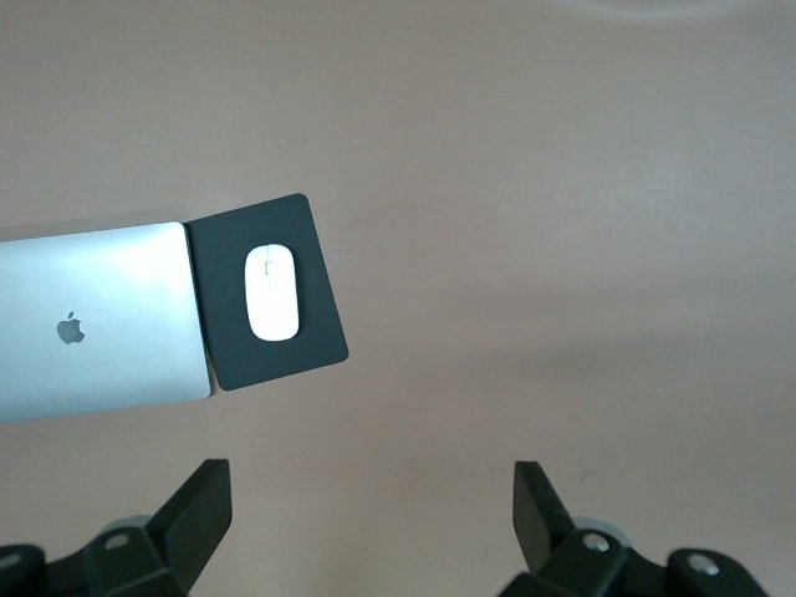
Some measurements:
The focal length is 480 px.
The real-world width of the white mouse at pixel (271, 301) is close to 5.6 centimetres.
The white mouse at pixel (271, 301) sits 56.0 centimetres from the camera.
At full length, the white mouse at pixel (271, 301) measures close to 11.1 centimetres.
